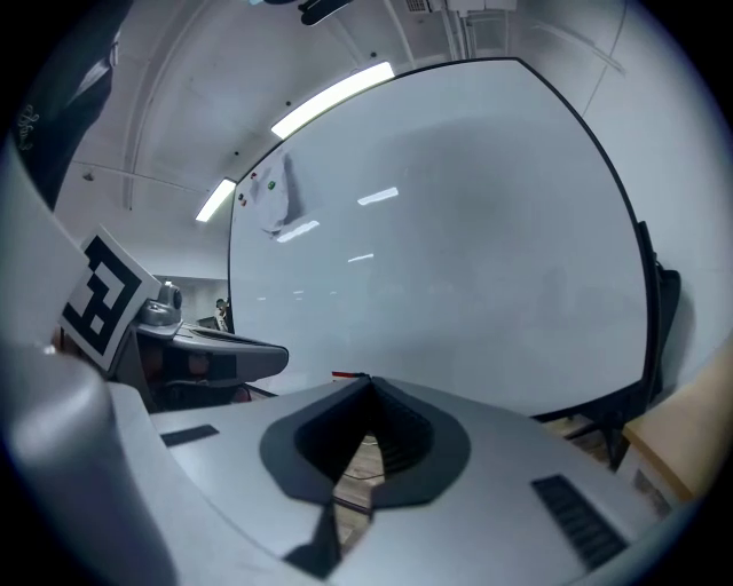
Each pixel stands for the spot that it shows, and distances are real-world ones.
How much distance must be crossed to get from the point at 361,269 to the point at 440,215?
181 mm

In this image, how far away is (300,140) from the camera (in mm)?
449

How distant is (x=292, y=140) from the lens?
0.467 m

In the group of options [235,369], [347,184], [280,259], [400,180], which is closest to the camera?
[235,369]

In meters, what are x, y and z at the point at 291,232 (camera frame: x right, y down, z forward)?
(-0.216, -0.167, 0.437)

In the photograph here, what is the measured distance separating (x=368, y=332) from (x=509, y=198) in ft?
1.182

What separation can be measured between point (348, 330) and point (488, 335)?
10.33 inches

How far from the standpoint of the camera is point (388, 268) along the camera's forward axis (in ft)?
1.050

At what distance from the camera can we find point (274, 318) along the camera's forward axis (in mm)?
465

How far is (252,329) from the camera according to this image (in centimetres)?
52.0

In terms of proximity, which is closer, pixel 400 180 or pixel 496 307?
pixel 496 307

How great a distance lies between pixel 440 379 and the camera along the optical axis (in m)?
0.276

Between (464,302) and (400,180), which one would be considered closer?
(464,302)

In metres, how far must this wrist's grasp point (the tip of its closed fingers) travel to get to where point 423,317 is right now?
0.212

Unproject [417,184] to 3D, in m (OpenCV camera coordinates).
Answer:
(0.092, -0.211, 0.296)

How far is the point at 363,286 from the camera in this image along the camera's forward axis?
342 millimetres

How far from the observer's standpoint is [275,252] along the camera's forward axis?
466mm

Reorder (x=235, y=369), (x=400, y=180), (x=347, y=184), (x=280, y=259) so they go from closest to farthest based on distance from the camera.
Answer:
(x=235, y=369) < (x=400, y=180) < (x=347, y=184) < (x=280, y=259)

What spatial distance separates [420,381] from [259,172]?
884mm

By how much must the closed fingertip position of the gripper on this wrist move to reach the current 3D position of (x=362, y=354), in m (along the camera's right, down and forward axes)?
(-0.008, 0.072, 0.235)

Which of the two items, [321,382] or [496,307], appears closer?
[496,307]

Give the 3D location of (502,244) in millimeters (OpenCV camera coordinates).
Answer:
(217, -81, 237)

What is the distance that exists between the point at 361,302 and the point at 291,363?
0.919 feet

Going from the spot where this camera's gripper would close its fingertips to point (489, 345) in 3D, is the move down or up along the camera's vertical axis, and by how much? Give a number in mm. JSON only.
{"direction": "down", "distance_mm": 32}

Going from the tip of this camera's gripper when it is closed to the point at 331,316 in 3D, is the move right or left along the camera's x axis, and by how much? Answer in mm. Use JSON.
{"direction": "left", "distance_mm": 78}

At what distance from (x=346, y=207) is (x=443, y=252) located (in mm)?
234

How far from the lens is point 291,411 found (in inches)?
2.41
